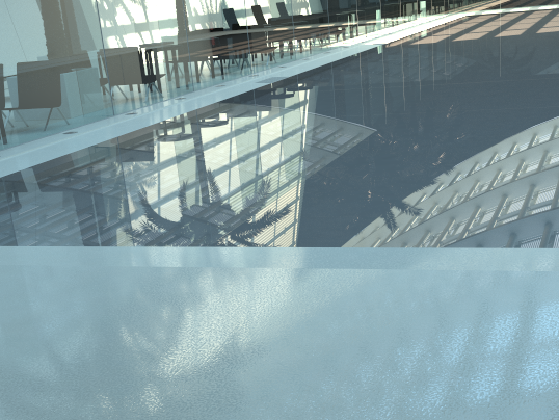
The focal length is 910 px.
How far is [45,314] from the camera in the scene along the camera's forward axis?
4.76 meters

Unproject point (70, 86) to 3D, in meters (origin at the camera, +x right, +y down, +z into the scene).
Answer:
(-2.82, -1.62, 12.61)

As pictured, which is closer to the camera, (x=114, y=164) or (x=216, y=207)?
(x=216, y=207)

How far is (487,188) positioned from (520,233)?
134 cm

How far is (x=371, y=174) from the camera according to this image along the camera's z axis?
7893 mm

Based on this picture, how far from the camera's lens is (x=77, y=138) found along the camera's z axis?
38.6ft

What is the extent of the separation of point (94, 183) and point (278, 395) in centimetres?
556

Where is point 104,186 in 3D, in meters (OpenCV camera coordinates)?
(-1.61, -0.20, 8.47)

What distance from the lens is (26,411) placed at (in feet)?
11.7

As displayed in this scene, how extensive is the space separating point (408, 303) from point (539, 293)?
634 mm

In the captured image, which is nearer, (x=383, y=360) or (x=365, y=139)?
(x=383, y=360)

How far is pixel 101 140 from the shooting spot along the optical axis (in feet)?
37.7

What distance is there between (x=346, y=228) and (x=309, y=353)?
2.34 m

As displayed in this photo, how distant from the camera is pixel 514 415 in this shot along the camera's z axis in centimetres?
313

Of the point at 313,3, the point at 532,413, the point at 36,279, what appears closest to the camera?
the point at 532,413

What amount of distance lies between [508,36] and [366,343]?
20.9 meters

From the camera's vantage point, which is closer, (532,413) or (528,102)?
(532,413)

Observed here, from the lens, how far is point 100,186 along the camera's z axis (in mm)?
8487

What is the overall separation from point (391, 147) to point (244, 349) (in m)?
5.43

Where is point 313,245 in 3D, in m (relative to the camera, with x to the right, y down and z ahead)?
(0.22, 0.23, 5.78)

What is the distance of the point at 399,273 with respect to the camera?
4.89 metres

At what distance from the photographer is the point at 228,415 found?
3.35 metres

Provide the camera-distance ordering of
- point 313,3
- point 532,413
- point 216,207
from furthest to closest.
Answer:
point 313,3 > point 216,207 > point 532,413
